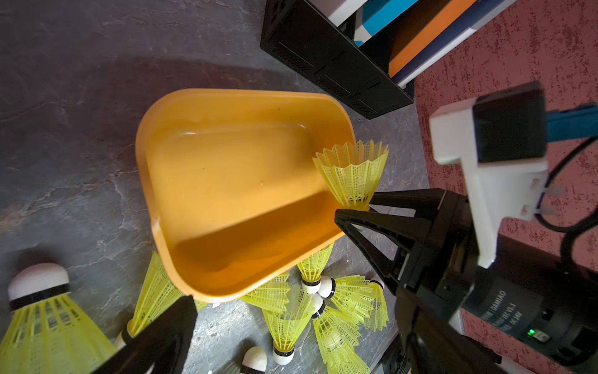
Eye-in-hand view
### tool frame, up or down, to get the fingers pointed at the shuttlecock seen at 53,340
Down.

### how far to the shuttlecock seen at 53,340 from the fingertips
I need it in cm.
16.5 centimeters.

